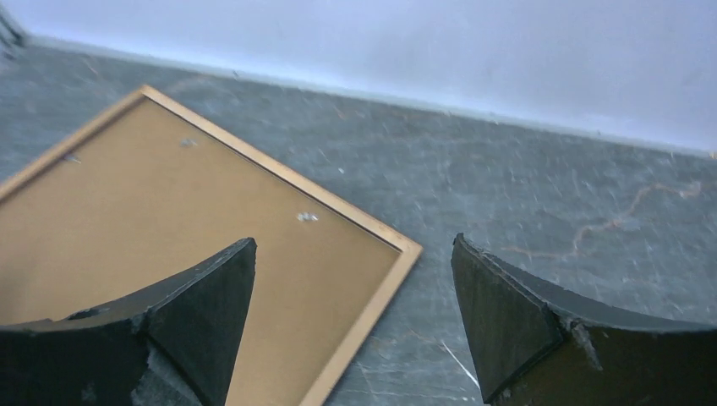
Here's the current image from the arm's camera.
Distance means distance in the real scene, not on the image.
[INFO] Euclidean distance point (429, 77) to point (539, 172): 18 centimetres
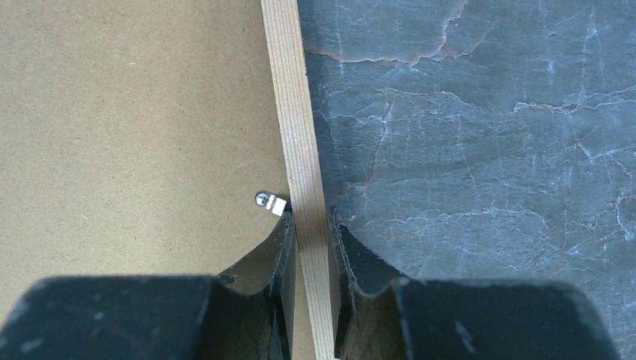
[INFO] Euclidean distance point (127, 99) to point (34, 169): 5 centimetres
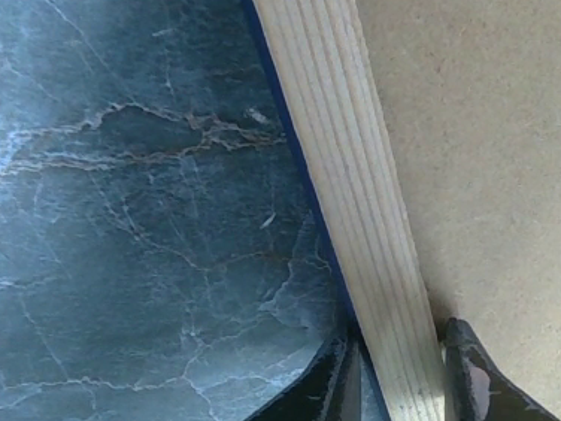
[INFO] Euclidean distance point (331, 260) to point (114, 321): 4 centimetres
